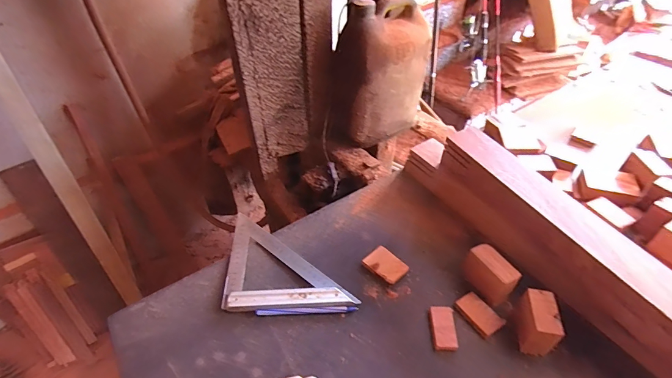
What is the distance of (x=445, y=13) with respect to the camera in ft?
5.774

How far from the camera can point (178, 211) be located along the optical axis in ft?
4.732

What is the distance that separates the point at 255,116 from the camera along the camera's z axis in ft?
2.420

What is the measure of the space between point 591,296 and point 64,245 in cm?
134.5

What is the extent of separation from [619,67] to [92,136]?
1.443 metres

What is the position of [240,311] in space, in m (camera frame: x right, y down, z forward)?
(-0.134, 0.170, 0.494)

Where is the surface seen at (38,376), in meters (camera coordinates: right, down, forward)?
(-0.995, 0.625, 1.120)

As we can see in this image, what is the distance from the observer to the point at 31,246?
1.059 m

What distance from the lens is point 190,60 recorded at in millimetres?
1208

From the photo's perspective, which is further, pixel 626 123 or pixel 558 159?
pixel 626 123

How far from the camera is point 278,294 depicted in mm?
503

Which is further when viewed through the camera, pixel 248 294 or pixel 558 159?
pixel 558 159

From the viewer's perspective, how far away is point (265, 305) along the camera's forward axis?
19.48 inches

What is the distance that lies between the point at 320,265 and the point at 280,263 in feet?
0.199

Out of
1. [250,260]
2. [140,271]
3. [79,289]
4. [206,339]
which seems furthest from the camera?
[140,271]

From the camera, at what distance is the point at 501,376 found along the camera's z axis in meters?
0.448

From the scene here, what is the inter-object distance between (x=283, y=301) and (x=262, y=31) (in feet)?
1.501

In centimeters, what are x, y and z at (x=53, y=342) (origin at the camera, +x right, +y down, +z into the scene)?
(-95.6, 51.9, 114.4)

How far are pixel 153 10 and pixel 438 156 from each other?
0.975 meters

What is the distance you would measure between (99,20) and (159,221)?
2.361ft

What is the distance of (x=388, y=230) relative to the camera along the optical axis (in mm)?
601

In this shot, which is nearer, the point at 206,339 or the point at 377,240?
the point at 206,339

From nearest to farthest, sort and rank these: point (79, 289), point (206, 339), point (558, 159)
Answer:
point (206, 339)
point (558, 159)
point (79, 289)
